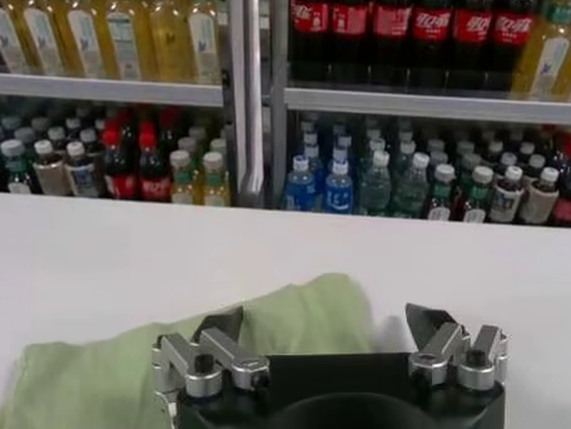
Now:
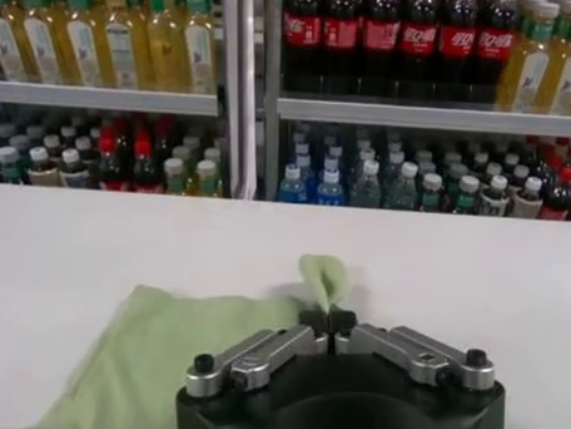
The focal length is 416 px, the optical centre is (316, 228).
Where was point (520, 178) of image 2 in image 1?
[535, 169]
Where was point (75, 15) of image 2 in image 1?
[76, 4]
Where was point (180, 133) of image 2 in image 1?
[186, 124]
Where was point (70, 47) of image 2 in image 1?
[72, 37]
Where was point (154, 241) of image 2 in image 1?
[153, 259]
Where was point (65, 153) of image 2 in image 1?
[70, 146]
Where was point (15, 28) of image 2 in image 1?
[15, 18]
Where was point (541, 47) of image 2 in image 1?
[562, 31]
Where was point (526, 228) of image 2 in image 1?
[548, 240]
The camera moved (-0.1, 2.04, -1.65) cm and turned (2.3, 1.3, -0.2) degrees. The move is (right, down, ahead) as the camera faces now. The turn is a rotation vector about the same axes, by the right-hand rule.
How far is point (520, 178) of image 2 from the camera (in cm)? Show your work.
Match in image 1: (535, 169)
Lens distortion: small
Corrected for the turn = (535, 169) rotated by (-2.3, -1.3, 0.2) degrees = (522, 187)
Parallax in y = 187 - 178 = 9 px, too small to triangulate
Depth: about 90.7 cm
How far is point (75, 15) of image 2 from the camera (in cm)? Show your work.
Match in image 1: (76, 4)
Lens distortion: small
Corrected for the turn = (76, 4) rotated by (-2.3, -1.3, 0.2) degrees = (69, 21)
Parallax in x = 69 - 75 = -6 px, too small to triangulate
Depth: about 74.2 cm
